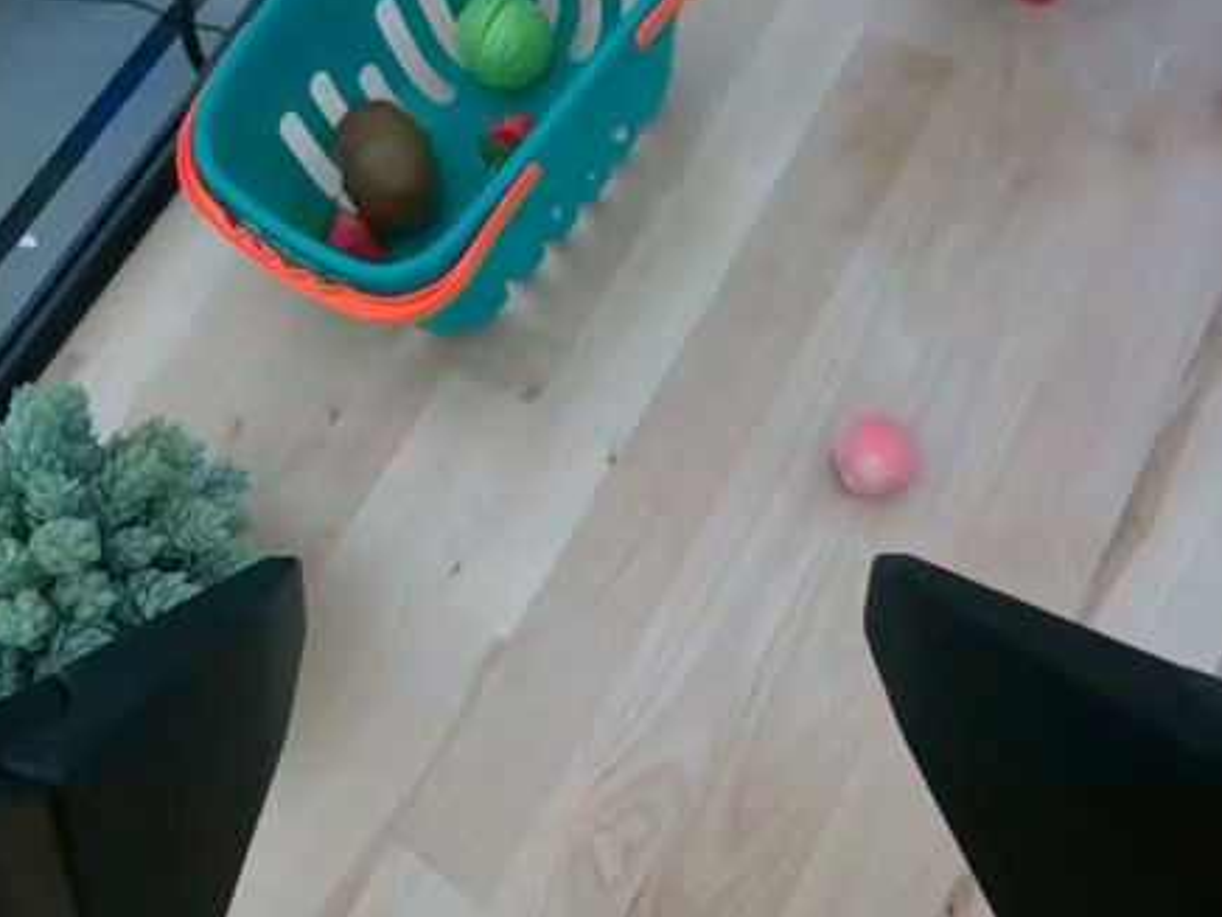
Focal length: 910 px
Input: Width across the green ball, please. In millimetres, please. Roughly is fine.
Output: About 51 millimeters
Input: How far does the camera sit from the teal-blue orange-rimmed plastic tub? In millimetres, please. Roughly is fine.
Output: About 444 millimeters
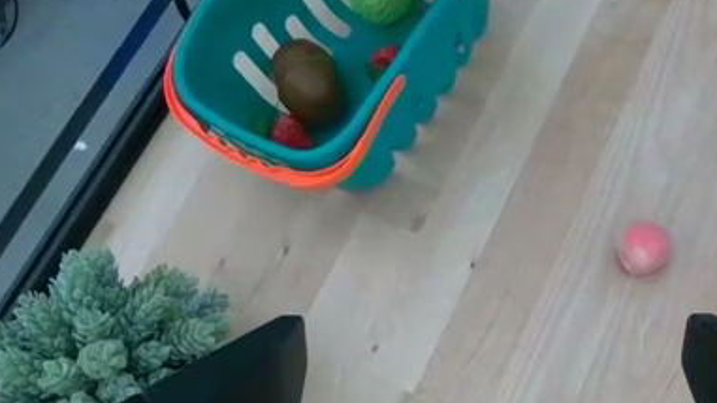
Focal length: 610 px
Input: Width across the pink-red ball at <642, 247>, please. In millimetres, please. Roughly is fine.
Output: About 31 millimeters
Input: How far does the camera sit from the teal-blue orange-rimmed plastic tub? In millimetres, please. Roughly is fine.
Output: About 447 millimeters
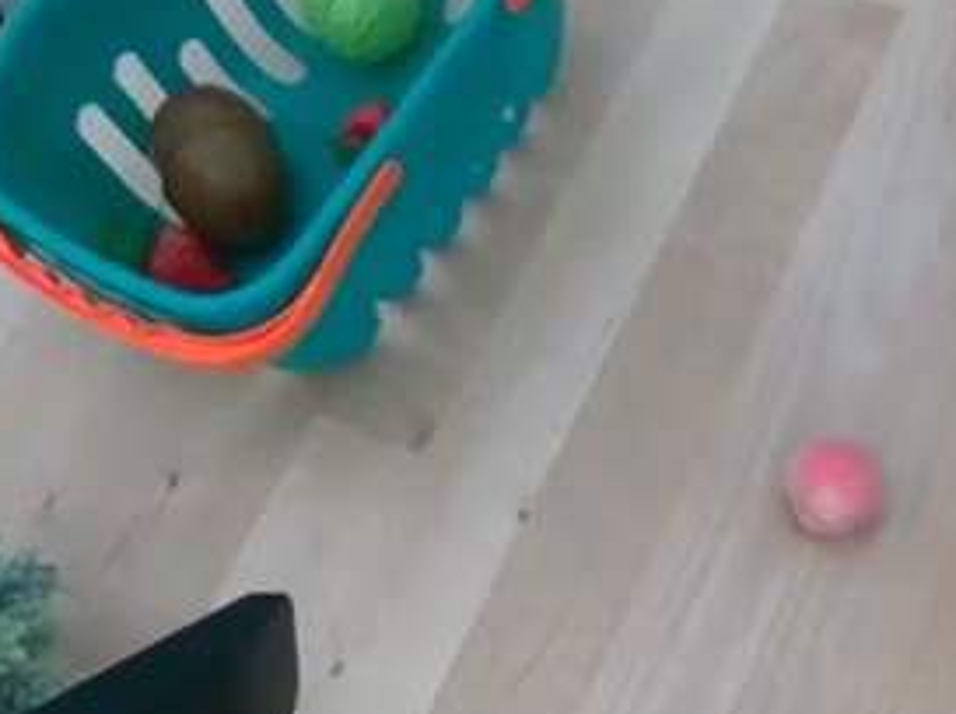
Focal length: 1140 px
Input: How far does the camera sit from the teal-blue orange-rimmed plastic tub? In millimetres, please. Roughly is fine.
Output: About 440 millimeters
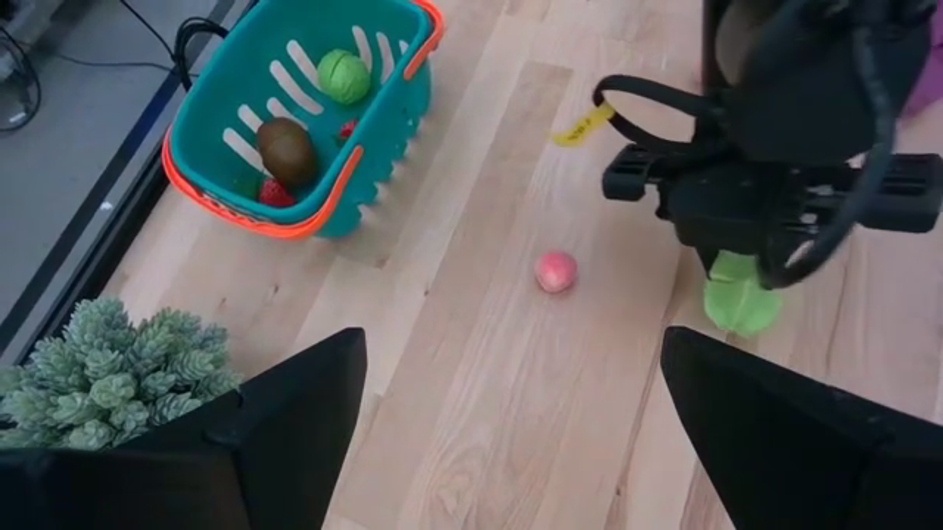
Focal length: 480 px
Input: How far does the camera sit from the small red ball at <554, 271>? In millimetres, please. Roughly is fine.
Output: About 374 millimeters
